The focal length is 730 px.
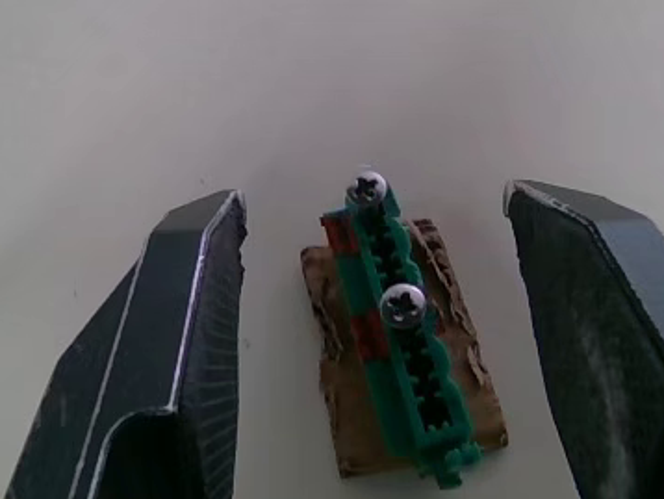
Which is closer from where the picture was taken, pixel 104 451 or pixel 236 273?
pixel 104 451

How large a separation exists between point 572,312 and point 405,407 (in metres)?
0.032

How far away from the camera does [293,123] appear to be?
139 mm

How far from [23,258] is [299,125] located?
0.184 feet

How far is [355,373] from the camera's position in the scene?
11.3 centimetres

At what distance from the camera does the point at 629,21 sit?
0.500 ft

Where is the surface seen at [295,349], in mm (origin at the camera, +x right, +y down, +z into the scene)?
(-6, 16, 120)

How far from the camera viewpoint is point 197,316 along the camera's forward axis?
0.069 m

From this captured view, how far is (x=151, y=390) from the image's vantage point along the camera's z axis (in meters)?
0.062

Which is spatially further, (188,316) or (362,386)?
(362,386)

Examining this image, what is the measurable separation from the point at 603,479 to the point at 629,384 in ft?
0.038

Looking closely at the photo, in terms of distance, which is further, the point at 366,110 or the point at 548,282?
the point at 366,110

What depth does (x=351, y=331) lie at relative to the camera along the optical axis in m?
0.114

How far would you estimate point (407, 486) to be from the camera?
0.109 meters

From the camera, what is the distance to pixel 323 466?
0.111m

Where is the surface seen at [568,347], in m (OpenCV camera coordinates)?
(0.026, 0.011, 0.082)

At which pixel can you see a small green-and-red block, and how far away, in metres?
(401, 351), 0.105 metres
